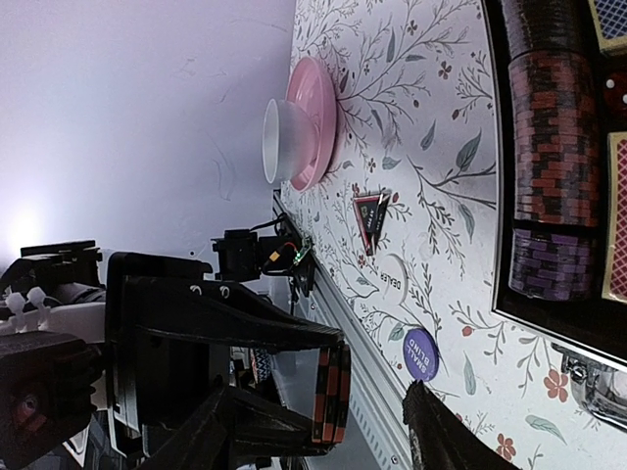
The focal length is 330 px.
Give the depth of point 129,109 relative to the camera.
587 millimetres.

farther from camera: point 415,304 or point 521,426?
Point 415,304.

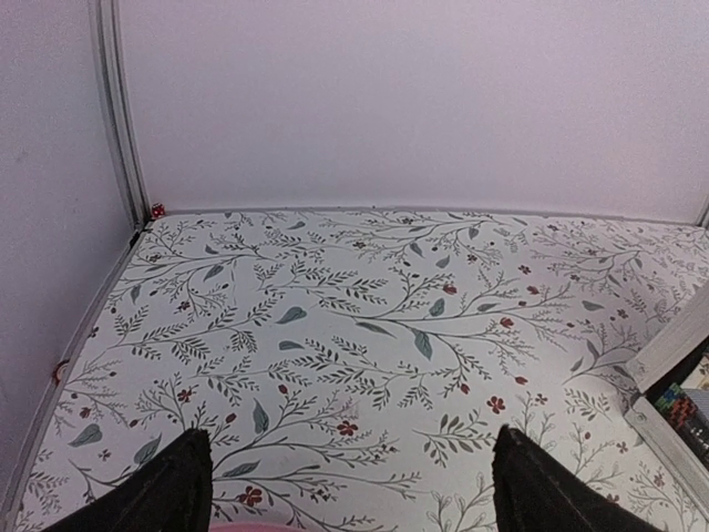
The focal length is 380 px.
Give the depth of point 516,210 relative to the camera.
602 millimetres.

